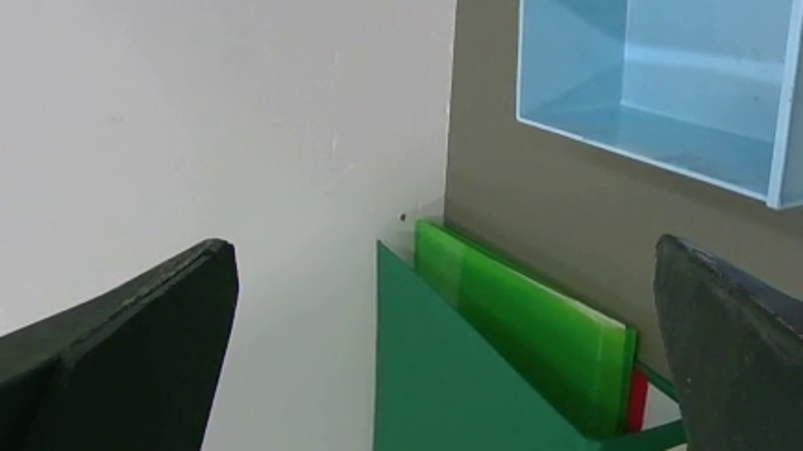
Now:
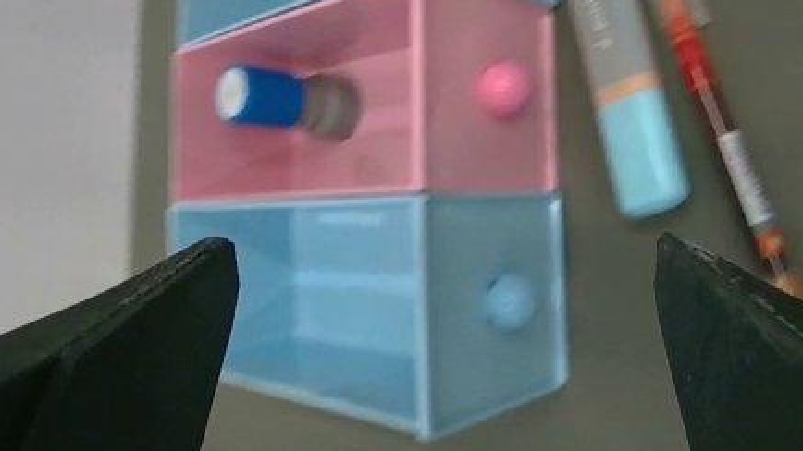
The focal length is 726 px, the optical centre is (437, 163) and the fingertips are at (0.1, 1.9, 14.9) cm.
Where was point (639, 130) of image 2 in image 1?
out of view
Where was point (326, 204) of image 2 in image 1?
out of view
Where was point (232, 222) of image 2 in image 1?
out of view
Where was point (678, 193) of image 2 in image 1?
out of view
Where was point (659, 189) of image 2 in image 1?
out of view
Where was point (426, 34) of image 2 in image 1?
out of view
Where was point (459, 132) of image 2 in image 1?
out of view
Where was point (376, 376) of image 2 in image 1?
[712, 150]
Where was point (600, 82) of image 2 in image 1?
out of view
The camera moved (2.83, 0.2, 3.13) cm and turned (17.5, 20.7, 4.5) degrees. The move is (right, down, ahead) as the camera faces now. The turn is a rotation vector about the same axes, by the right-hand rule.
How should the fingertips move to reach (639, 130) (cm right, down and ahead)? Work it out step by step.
In image 1: out of view, so can't triangulate
Depth by eye ≈ 23.9 cm
Right of the camera = (x - centre x) · depth / focal length = (639 - 437) · 23.9 / 726 = 6.6 cm
Down from the camera = (y - centre y) · depth / focal length = (130 - 163) · 23.9 / 726 = -1.1 cm
From the fingertips = (right, down, depth) - fingertips = (6.6, -1.1, 23.9) - (0.1, 1.9, 14.9) = (6.5, -3.0, 9.0) cm
If I closed now, would that point be between the fingertips? no
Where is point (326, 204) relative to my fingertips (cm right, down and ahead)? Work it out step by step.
In image 1: out of view, so can't triangulate
Depth by eye ≈ 25.9 cm
Right of the camera = (x - centre x) · depth / focal length = (326 - 437) · 25.9 / 726 = -4.0 cm
Down from the camera = (y - centre y) · depth / focal length = (204 - 163) · 25.9 / 726 = 1.5 cm
From the fingertips = (right, down, depth) - fingertips = (-4.0, 1.5, 25.9) - (0.1, 1.9, 14.9) = (-4.1, -0.4, 11.0) cm
If I closed now, would that point be between the fingertips? no
